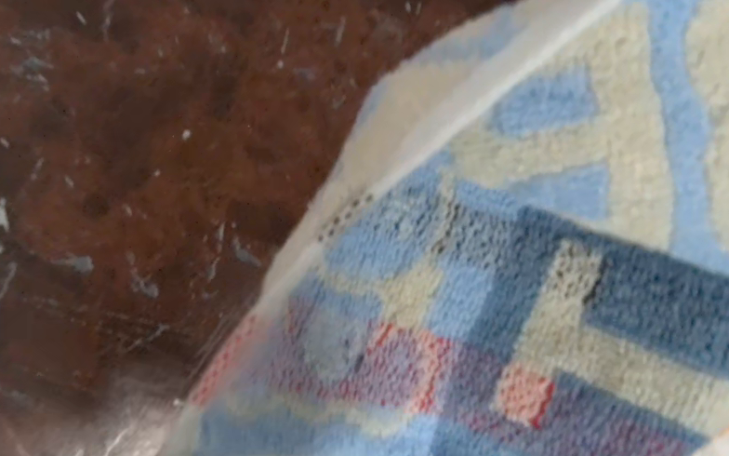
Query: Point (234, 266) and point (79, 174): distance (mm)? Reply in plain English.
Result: A straight line from point (234, 266) to point (79, 174) would be 34 millimeters long.
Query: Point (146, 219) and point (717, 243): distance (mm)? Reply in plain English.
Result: A straight line from point (146, 219) to point (717, 243) would be 100 millimeters long.
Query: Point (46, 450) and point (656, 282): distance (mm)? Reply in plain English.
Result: A straight line from point (46, 450) to point (656, 282) would be 120 millimeters long.
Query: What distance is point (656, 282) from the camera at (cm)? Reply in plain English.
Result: From where the picture was taken, point (656, 282) is about 12.0 centimeters away.
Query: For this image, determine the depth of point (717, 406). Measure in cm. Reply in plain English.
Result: Seen from the camera, point (717, 406) lies at a depth of 13.1 centimeters.
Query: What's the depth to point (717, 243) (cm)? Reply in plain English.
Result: The range from the camera to point (717, 243) is 11.5 centimeters.
